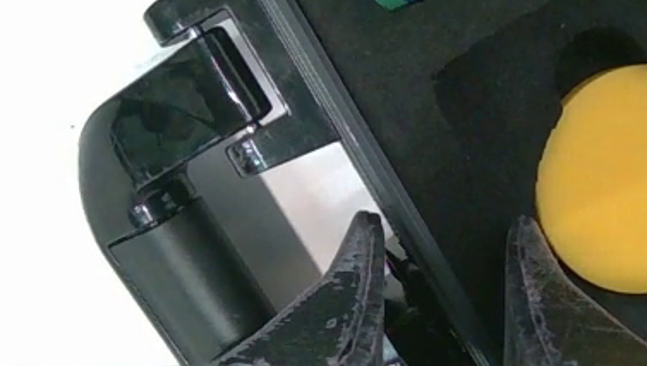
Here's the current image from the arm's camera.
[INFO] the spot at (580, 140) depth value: 0.14m
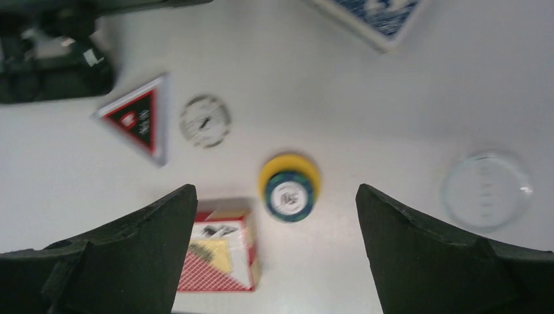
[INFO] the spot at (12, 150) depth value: 0.25m
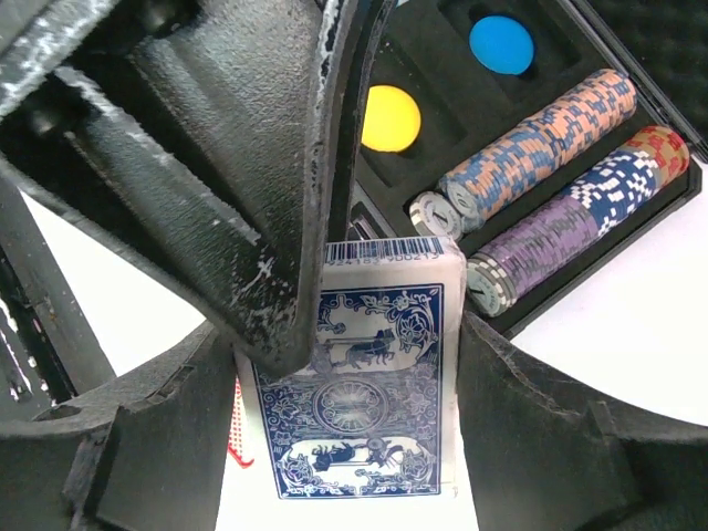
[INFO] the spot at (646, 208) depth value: 0.31m
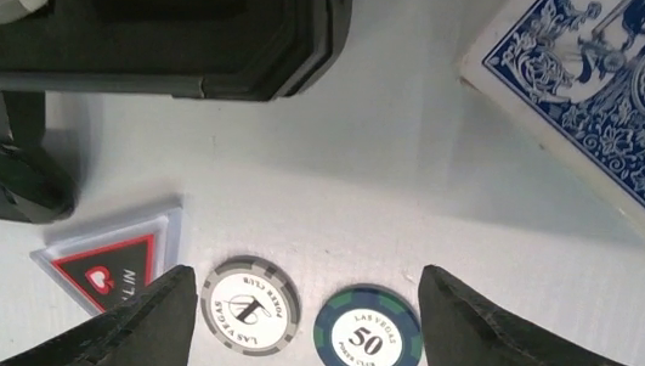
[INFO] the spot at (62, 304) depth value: 0.22m
